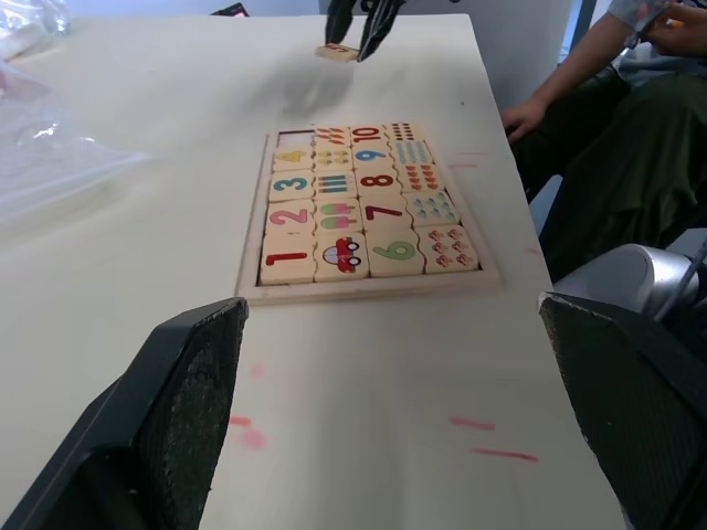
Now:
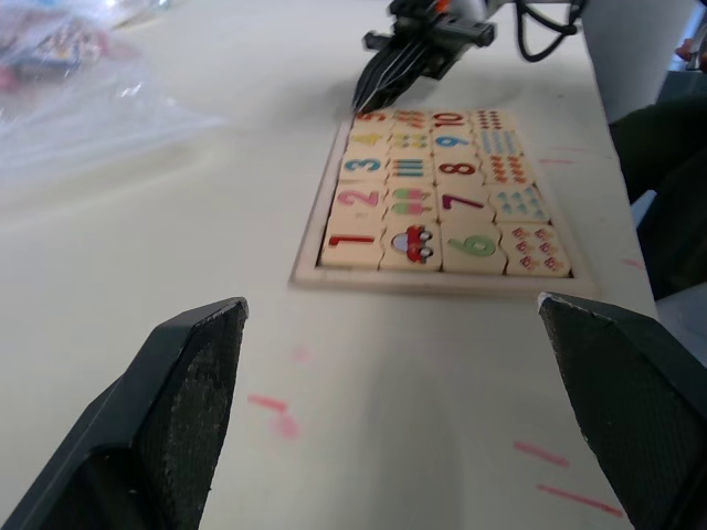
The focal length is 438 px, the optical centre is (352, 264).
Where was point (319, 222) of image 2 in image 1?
[255, 243]
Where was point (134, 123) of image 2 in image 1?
[57, 162]
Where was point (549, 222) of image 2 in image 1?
[459, 222]
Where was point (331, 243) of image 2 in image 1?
[268, 262]
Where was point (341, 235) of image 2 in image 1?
[277, 254]
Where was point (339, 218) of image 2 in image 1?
[273, 237]
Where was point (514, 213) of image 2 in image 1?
[429, 217]
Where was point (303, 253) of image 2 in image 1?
[243, 275]
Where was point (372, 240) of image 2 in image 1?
[305, 255]
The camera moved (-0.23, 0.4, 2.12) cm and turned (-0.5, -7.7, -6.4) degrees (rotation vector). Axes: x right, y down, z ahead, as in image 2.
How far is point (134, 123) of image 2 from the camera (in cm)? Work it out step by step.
Same point in image 1: (57, 162)
Lens distortion: small
Corrected for the turn = (57, 162) rotated by (0.5, 7.7, 6.4) degrees = (147, 139)
Parallax in y = 139 - 123 = 16 px
Pixels from centre = 139 - 264 = -125 px
Depth = (focal length * move down - pixels from centre * move ahead) / parallax = (438 * 0.4 - (-125) * 2.12) / 16 = (175.2 - (-265)) / 16 = 440.2 / 16 = 27.5 cm
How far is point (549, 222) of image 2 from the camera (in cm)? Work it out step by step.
Same point in image 1: (459, 222)
Lens distortion: small
Corrected for the turn = (459, 222) rotated by (0.5, 7.7, 6.4) degrees = (528, 232)
Parallax in x = 528 - 549 = -21 px
Pixels from centre = 528 - 352 = 176 px
Depth = (focal length * move right - pixels from centre * move ahead) / parallax = (438 * (-0.23) - 176 * 2.12) / (-21) = (-100.74 - 373.12) / (-21) = -473.86 / (-21) = 22.6 cm
